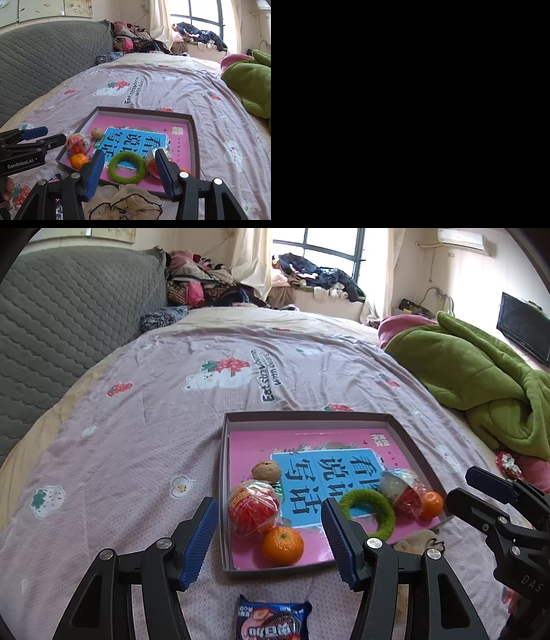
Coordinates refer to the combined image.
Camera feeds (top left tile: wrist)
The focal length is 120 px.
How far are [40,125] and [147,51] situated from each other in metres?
1.76

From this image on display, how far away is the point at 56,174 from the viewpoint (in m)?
0.20

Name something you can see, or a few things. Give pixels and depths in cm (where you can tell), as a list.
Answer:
- cream scrunchie (126, 205): 13.2 cm
- green fuzzy ring (127, 167)

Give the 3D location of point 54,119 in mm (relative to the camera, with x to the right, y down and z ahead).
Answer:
(-308, 30, 385)

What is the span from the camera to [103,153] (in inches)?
4.34

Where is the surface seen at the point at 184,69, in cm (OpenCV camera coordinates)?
(32.8, -27.4, 73.6)

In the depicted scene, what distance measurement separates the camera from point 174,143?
277 millimetres

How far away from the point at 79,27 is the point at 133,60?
0.71m

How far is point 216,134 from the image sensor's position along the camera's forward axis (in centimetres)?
28.5

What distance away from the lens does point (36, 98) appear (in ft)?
1.96

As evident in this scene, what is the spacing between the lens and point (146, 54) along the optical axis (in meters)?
1.45

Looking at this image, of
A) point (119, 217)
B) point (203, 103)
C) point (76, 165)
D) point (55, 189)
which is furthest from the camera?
point (203, 103)

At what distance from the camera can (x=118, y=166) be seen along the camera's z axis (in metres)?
0.23

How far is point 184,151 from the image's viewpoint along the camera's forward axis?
253mm

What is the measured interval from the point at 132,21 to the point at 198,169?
2.81m

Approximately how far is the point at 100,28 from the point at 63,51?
77.1 centimetres

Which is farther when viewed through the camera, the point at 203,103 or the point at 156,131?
the point at 203,103

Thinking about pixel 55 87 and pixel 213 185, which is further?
pixel 55 87
